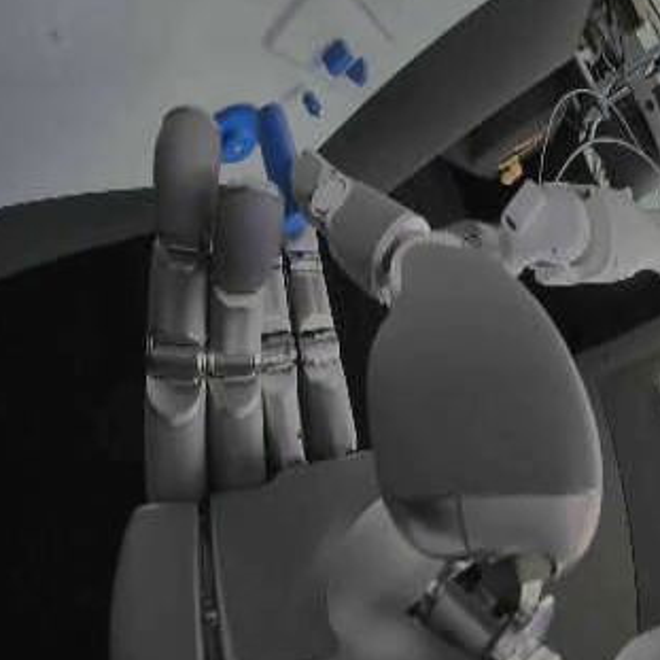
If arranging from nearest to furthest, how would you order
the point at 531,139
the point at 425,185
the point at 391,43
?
1. the point at 391,43
2. the point at 531,139
3. the point at 425,185

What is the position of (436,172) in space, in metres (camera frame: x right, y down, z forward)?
(0.862, -1.022, 2.052)

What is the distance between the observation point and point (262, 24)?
0.495ft

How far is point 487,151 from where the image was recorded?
1108 mm

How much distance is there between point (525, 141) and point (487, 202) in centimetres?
155.9

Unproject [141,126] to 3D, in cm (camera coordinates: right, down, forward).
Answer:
(-15.5, -12.4, 17.5)

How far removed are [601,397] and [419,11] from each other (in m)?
2.612

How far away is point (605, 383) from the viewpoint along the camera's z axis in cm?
164.4

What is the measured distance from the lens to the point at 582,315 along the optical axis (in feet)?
6.849

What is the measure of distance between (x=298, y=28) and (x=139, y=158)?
0.163 meters

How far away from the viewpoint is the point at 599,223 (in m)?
0.258

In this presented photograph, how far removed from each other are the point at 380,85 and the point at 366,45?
8.4cm

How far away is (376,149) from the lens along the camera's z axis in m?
0.470

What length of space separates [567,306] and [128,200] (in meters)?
3.209

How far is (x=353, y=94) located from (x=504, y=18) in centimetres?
22.3

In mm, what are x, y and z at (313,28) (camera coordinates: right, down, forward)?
(-18, -188, 171)

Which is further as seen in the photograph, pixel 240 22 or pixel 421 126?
pixel 421 126

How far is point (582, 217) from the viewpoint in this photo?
258 millimetres

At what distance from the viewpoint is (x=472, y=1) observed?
185mm

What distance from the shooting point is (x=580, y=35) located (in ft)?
0.903

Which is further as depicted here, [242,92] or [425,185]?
[425,185]

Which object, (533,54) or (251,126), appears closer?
(251,126)

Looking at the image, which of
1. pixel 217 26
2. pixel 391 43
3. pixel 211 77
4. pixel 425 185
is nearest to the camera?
pixel 217 26
